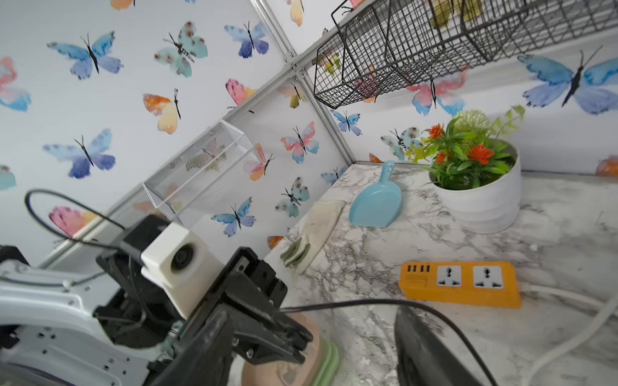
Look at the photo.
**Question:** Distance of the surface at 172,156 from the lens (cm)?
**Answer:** 62.2

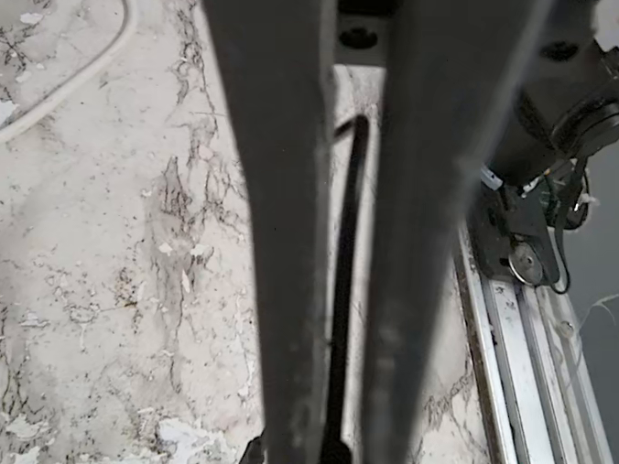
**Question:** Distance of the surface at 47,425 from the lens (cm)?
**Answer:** 30.2

